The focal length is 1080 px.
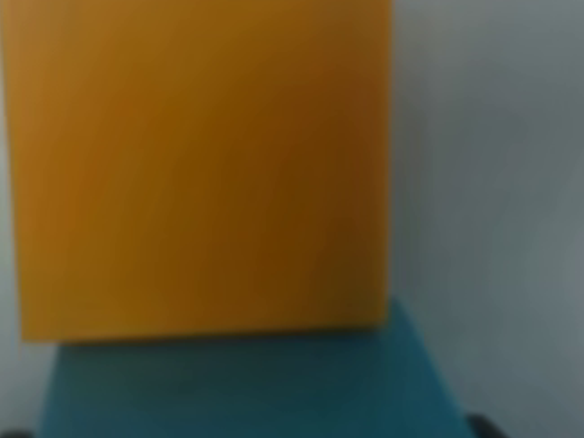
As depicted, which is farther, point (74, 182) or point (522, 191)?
point (522, 191)

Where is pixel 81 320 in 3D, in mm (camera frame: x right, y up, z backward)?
(-23, -11, -116)

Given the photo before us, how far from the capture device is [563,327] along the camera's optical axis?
157 mm

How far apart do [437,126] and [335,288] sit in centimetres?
3.8

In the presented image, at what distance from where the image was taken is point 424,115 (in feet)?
0.485

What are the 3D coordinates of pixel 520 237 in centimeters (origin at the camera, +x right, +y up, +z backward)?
(3.1, -0.3, -15.3)

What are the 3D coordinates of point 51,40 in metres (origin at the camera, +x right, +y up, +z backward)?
(-0.024, 0.018, -0.109)

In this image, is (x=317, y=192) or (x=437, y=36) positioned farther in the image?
(x=437, y=36)

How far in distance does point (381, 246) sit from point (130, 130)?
0.100 feet

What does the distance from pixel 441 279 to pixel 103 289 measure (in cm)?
5.5

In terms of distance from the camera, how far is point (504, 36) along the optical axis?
0.147 metres

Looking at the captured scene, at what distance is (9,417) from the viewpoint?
0.146 metres

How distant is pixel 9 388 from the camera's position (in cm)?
14.5

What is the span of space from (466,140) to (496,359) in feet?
0.104

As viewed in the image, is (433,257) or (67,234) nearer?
(67,234)

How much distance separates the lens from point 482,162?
0.150 metres

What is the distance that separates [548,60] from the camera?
14.8cm

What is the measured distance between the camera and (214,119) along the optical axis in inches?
4.46

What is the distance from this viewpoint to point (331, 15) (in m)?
0.113
